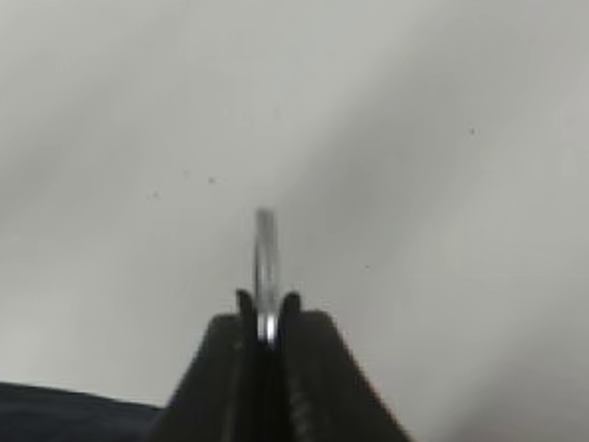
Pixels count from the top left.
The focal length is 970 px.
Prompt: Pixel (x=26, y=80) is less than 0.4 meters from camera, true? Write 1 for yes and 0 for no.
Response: 0

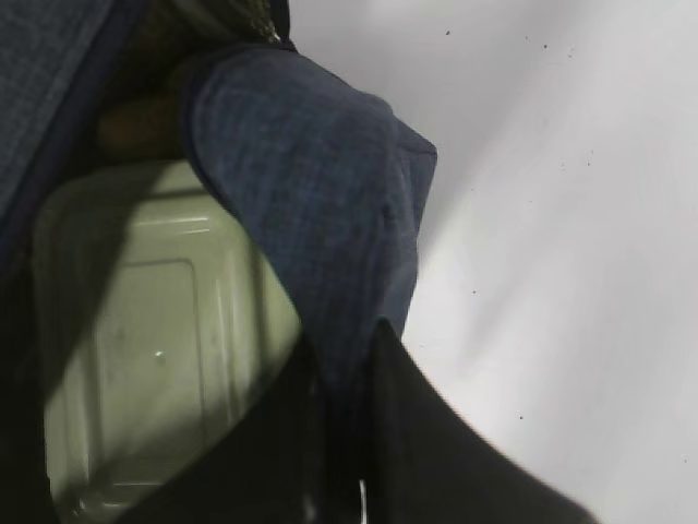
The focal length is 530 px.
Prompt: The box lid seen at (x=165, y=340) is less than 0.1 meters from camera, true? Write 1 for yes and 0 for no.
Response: 0

